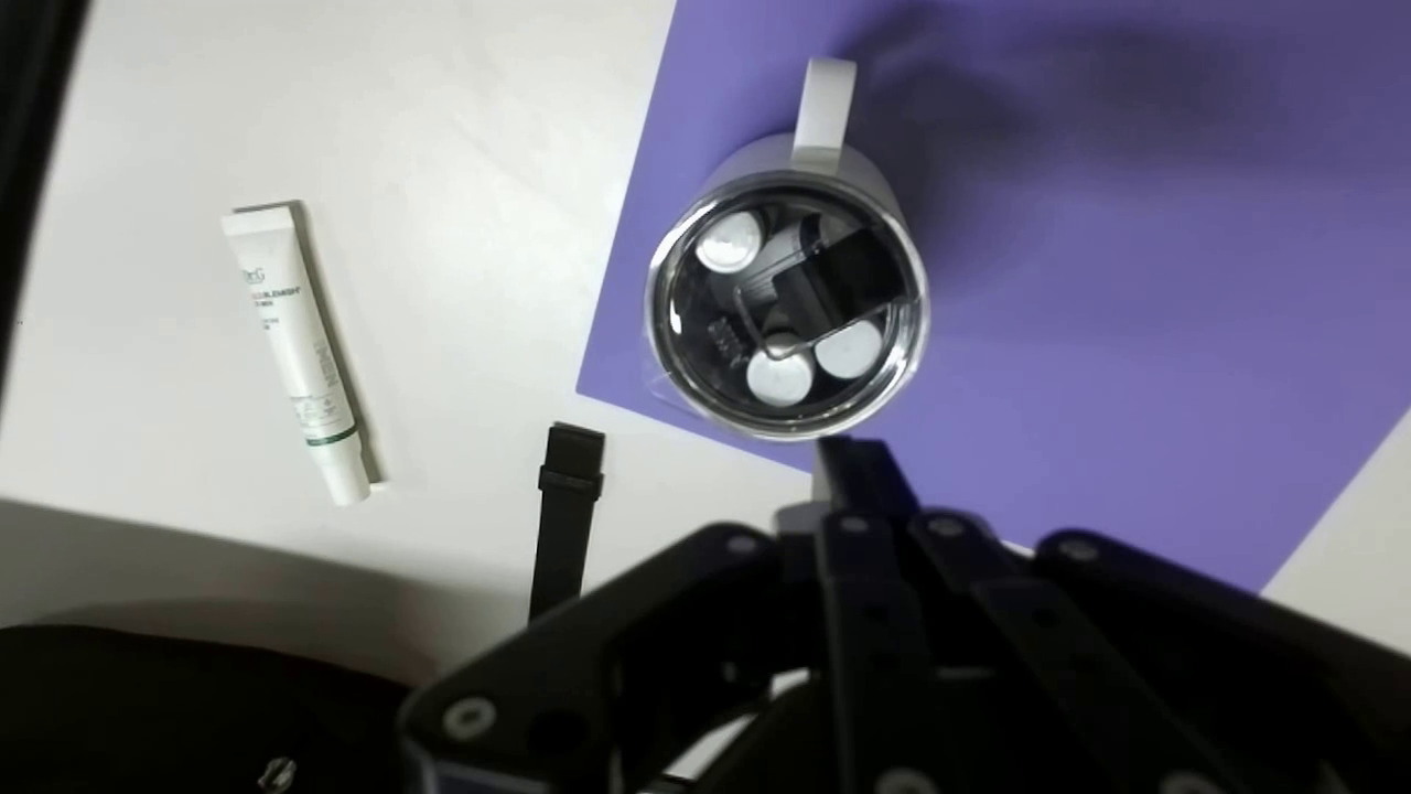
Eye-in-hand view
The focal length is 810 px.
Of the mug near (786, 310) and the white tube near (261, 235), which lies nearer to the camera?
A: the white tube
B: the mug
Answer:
B
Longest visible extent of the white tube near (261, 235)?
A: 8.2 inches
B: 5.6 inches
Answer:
B
